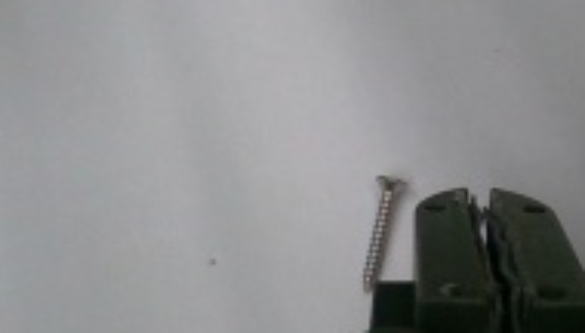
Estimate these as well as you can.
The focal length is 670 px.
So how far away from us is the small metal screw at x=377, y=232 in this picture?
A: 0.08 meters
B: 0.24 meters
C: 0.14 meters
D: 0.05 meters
C
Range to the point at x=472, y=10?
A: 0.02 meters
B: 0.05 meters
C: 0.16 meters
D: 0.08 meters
C
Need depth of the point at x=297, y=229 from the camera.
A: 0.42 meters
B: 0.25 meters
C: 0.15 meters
C
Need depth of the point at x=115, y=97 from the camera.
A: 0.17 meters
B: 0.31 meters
A
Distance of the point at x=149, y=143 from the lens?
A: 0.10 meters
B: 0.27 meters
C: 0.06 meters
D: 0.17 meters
D
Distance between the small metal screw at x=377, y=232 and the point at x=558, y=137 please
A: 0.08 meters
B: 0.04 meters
B
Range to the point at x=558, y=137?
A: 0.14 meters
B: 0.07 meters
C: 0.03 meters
A
